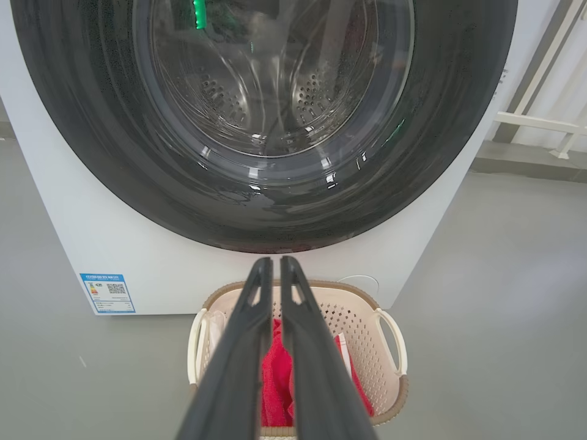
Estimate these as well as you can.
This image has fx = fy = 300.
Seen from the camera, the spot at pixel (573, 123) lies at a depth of 138.3 cm.
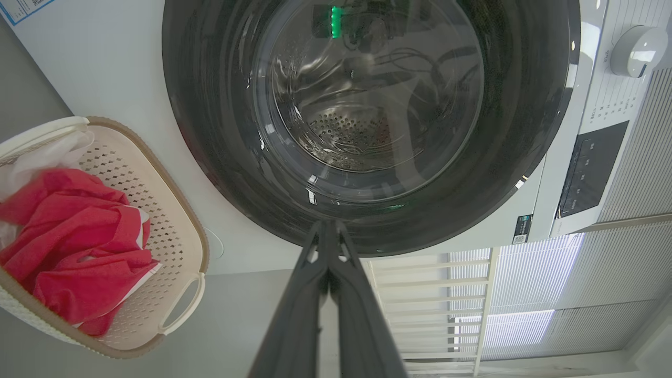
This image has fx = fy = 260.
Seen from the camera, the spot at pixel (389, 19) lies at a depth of 32.9 cm.
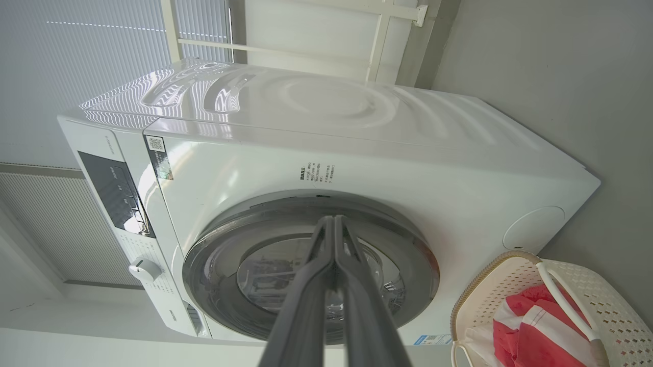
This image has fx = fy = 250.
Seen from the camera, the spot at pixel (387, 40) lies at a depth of 119.9 cm.
